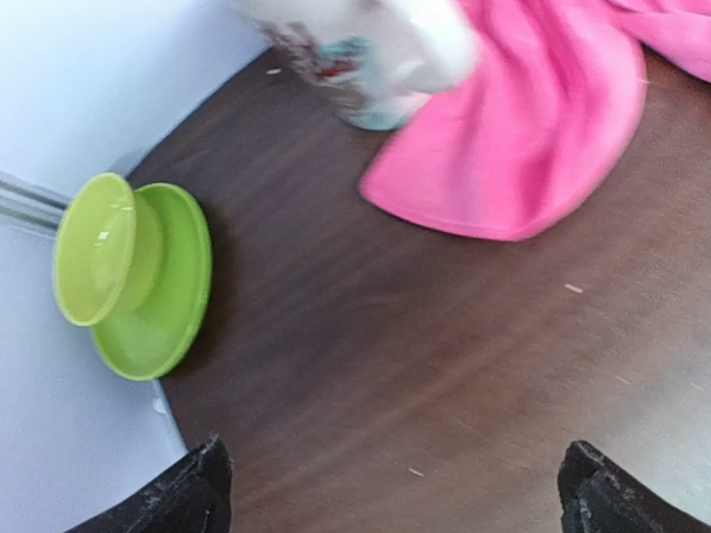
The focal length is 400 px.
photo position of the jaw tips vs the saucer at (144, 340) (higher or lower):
lower
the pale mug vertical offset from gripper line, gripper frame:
11.2cm up
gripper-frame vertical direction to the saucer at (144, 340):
down
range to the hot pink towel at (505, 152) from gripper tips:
17.3cm
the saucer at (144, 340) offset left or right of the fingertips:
19.1cm to the left
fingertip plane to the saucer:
15.0cm
